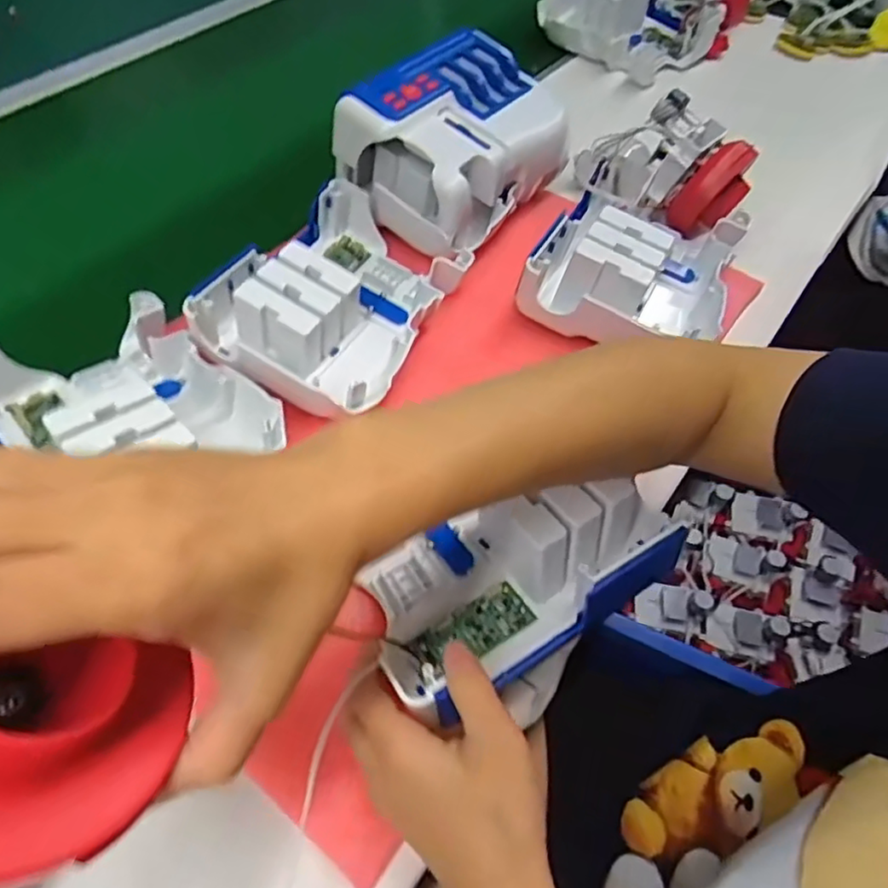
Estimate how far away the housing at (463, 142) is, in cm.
53.8
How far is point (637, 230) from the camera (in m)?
0.460
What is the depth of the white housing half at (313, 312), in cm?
46.2
